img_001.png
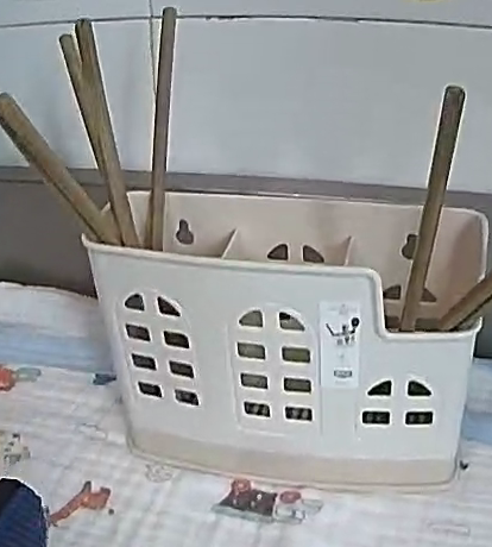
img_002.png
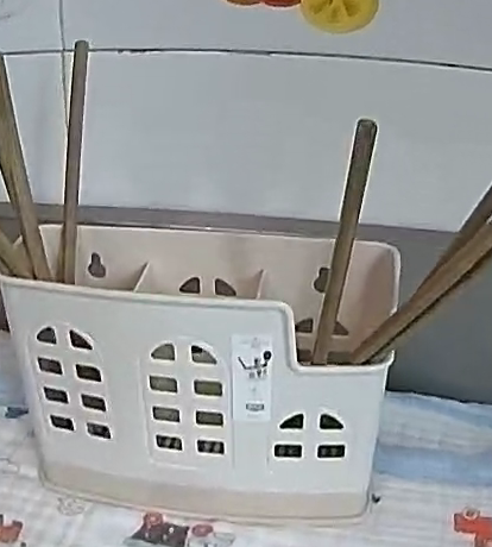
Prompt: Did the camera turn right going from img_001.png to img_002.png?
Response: yes

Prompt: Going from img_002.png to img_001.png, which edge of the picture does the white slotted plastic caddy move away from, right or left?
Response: left

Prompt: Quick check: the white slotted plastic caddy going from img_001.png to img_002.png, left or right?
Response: left

